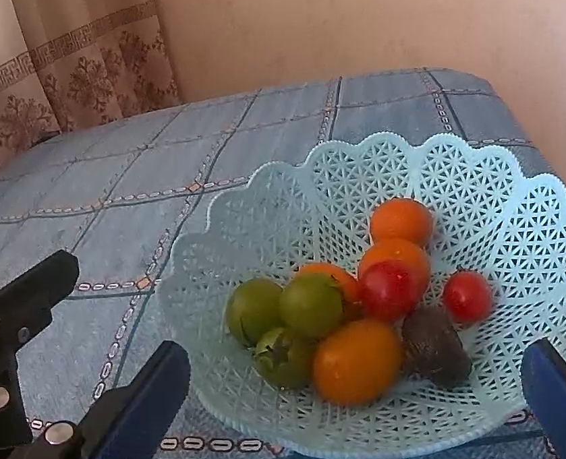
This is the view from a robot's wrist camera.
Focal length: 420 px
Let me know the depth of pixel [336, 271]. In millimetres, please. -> Approx. 211 mm.
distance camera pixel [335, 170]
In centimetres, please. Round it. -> Approx. 28 cm.
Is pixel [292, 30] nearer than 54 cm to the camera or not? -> No.
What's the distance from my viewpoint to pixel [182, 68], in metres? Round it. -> Approx. 1.27 m.
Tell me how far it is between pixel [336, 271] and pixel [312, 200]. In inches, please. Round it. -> Approx. 3 in.
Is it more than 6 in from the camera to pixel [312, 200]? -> Yes.
